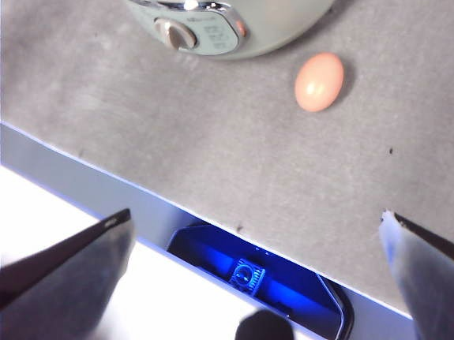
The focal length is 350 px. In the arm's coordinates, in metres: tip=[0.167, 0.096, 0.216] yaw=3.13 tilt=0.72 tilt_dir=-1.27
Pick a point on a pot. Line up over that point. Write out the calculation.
Pot: pixel (253, 1)
Going straight down, the gripper lands at: (314, 244)
Offset right in the image ≈ -0.033 m
Offset up in the image ≈ 0.187 m
Image right, in the arm's axes = (cos(yaw), sin(yaw)) = (cos(3.13), sin(3.13)) = (-1.000, 0.012)
Image up, in the arm's axes = (-sin(yaw), cos(yaw)) = (-0.012, -1.000)
Move = offset right · image right + offset up · image up = -0.033 · (-1.000, 0.012) + 0.187 · (-0.012, -1.000) = (0.031, -0.187) m
Target = tip + move = (0.167, 0.096) + (0.031, -0.187) = (0.198, -0.091) m
Distance to move = √(0.031² + (-0.187)²) = 0.190 m
Lined up before moving (within 0.02 m)? 0.190 ≥ 0.02, so no
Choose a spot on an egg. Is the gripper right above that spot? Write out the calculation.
Egg: pixel (318, 83)
Going straight down, the gripper lands at: (314, 244)
Offset right in the image ≈ 0.012 m
Offset up in the image ≈ 0.143 m
Image right, in the arm's axes = (cos(yaw), sin(yaw)) = (cos(3.13), sin(3.13)) = (-1.000, 0.012)
Image up, in the arm's axes = (-sin(yaw), cos(yaw)) = (-0.012, -1.000)
Move = offset right · image right + offset up · image up = 0.012 · (-1.000, 0.012) + 0.143 · (-0.012, -1.000) = (-0.014, -0.143) m
Target = tip + move = (0.167, 0.096) + (-0.014, -0.143) = (0.153, -0.047) m
Distance to move = √((-0.014)² + (-0.143)²) = 0.144 m
Lined up (within 0.02 m)? 0.144 ≥ 0.02, so no
